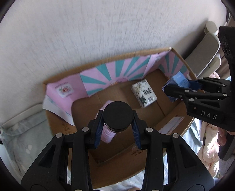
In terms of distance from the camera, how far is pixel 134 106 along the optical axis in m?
0.22

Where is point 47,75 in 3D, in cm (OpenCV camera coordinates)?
(-9.9, -2.3, 9.8)

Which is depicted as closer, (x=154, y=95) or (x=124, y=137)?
(x=124, y=137)

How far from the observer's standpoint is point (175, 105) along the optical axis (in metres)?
0.23

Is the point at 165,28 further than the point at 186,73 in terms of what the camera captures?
No

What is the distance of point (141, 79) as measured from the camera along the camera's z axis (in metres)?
0.25

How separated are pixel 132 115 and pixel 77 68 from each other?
0.10 m

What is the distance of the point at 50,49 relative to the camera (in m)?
0.07

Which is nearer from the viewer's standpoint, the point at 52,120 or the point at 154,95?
the point at 52,120

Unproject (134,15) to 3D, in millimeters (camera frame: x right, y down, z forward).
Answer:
(20, -99, 87)

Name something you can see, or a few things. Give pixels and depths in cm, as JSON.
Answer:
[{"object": "black-lidded jar", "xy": [116, 115], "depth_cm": 9.7}]

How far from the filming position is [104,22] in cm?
8.2

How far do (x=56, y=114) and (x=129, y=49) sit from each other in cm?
17.0

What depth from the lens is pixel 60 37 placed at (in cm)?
6.9

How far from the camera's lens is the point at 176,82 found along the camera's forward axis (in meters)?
0.12

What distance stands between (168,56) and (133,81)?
4.72 inches

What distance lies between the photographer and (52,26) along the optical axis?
53 mm

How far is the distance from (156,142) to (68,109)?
0.18 m
